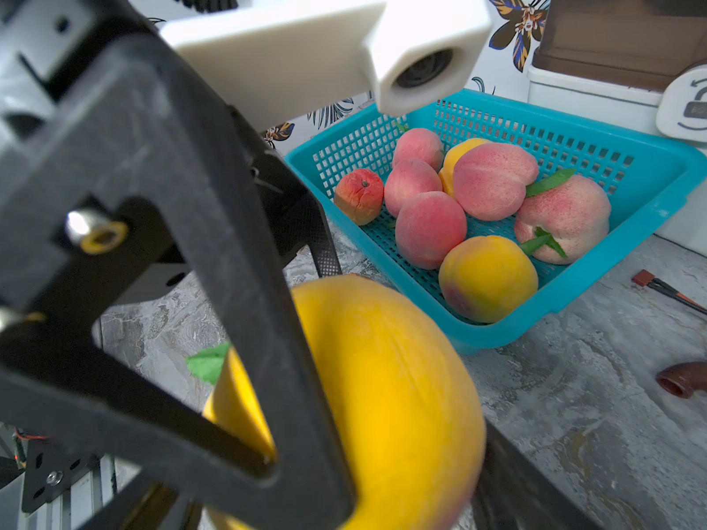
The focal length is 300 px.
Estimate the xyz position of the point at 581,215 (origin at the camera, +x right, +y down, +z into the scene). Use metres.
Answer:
(0.202, -0.041, 0.273)

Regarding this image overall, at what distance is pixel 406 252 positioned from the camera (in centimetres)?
32.9

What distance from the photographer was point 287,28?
67 mm

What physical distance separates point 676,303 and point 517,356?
149 millimetres

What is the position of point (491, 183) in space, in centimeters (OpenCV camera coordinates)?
(13.1, -7.3, 28.8)

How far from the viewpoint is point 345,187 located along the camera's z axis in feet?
1.291

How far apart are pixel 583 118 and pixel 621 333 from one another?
0.198 meters

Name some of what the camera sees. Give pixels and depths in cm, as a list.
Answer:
- yellow peach (387, 390): 6.9 cm

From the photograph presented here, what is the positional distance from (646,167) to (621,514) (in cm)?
25.8

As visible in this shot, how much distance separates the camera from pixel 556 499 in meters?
0.064

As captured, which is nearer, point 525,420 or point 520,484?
point 520,484

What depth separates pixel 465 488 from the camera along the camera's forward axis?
0.074m

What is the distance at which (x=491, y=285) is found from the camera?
25.5 cm

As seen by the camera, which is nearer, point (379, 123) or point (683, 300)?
point (683, 300)

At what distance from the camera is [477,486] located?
0.289 feet

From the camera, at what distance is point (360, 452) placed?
0.212 feet

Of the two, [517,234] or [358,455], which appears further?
[517,234]

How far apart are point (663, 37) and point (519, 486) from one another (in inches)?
14.07
